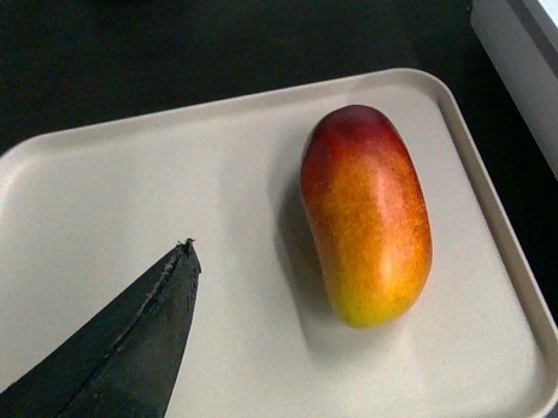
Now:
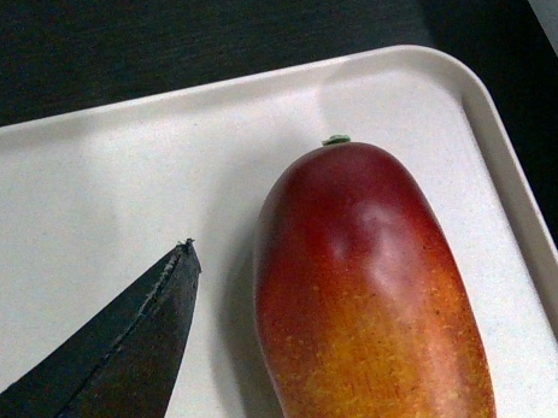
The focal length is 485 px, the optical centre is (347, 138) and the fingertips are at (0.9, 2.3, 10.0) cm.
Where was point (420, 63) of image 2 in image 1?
[411, 79]
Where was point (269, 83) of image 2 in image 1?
[316, 90]
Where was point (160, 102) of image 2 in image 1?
[249, 100]
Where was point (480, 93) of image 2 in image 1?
[448, 97]
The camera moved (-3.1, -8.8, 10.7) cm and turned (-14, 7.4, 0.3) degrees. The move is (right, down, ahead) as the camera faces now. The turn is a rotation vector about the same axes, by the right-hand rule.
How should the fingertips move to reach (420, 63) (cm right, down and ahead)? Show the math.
In image 1: (411, 79)
Lens distortion: small
With the camera's turn undone = (411, 79) rotated by (14, -7.4, -0.3) degrees = (349, -47)
Parallax in y = -47 - 63 = -110 px
Pixels from centre = -47 - 138 = -185 px
Depth = (focal length × move down - pixels from centre × move ahead) / parallax = (485 × (-8.8) - (-185) × 10.7) / (-110) = (-4268 - (-1979.5)) / (-110) = -2288.5 / (-110) = 20.8 cm
Right of the camera = (x - centre x) × depth / focal length = (420 - 347) × 20.8 / 485 = 3.1 cm
Down from the camera = (y - centre y) × depth / focal length = (63 - 138) × 20.8 / 485 = -3.2 cm
Offset = (right, down, depth) - fingertips = (3.1, -3.2, 20.8) - (0.9, 2.3, 10.0) = (2.2, -5.5, 10.8) cm
Between the fingers? no
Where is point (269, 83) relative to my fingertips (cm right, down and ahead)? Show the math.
In image 1: (316, 90)
Lens distortion: small
With the camera's turn undone = (316, 90) rotated by (14, -7.4, -0.3) degrees = (248, -37)
Parallax in y = -37 - 83 = -120 px
Pixels from centre = -37 - 138 = -175 px
Depth = (focal length × move down - pixels from centre × move ahead) / parallax = (485 × (-8.8) - (-175) × 10.7) / (-120) = (-4268 - (-1872.5)) / (-120) = -2395.5 / (-120) = 20.0 cm
Right of the camera = (x - centre x) × depth / focal length = (269 - 347) × 20.0 / 485 = -3.2 cm
Down from the camera = (y - centre y) × depth / focal length = (83 - 138) × 20.0 / 485 = -2.3 cm
Offset = (right, down, depth) - fingertips = (-3.2, -2.3, 20.0) - (0.9, 2.3, 10.0) = (-4.1, -4.6, 10.0) cm
Between the fingers? no
